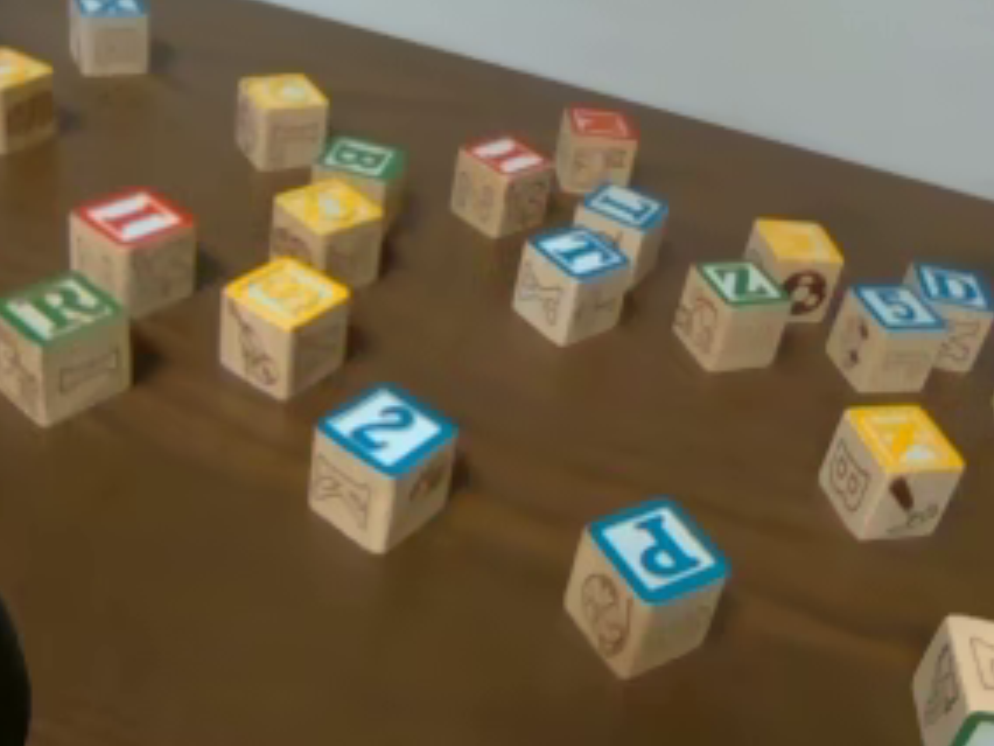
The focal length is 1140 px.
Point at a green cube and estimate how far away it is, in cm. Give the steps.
Position in the image: (54, 341)
Edges: (28, 286), (89, 408)
Size in the image = sqrt((89 - 28)^2 + (408 - 286)^2) = 136 px
True size: about 4.1 cm
Distance = focal length * true size / size in the image = 1140 * 4.1 / 136 = 34.4 cm
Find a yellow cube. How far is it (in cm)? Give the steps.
Position in the image: (281, 320)
Edges: (223, 298), (342, 357)
Size in the image = sqrt((342 - 223)^2 + (357 - 298)^2) = 133 px
True size: about 4.2 cm
Distance = focal length * true size / size in the image = 1140 * 4.2 / 133 = 36.0 cm
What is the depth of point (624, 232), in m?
0.446
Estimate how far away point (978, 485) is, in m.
0.400
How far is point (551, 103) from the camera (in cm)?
60.5
